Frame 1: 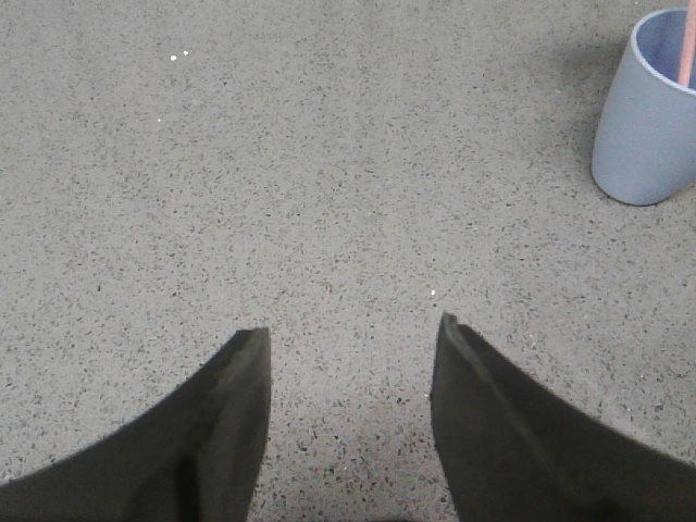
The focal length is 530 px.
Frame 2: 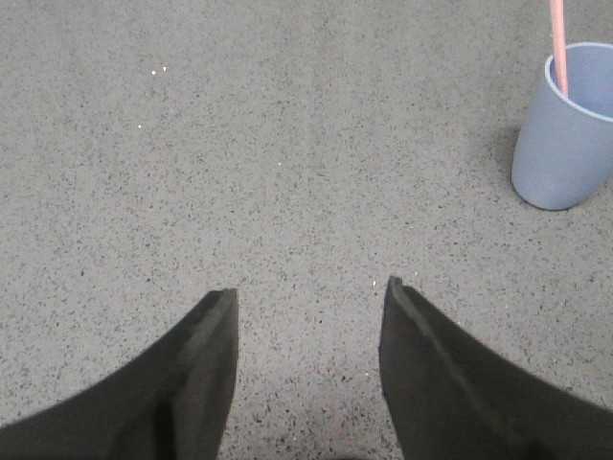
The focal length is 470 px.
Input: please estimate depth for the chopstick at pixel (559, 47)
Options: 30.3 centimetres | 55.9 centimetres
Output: 30.3 centimetres
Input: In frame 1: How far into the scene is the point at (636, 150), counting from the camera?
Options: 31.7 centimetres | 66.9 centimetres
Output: 31.7 centimetres
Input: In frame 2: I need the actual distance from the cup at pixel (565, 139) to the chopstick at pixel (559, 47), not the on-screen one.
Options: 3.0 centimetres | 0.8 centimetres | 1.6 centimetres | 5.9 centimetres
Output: 5.9 centimetres
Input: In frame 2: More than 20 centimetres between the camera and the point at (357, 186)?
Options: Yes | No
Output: Yes
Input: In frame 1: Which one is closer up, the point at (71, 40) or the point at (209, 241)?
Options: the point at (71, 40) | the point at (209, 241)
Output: the point at (209, 241)
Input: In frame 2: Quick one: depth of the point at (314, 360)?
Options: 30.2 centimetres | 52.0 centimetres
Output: 30.2 centimetres
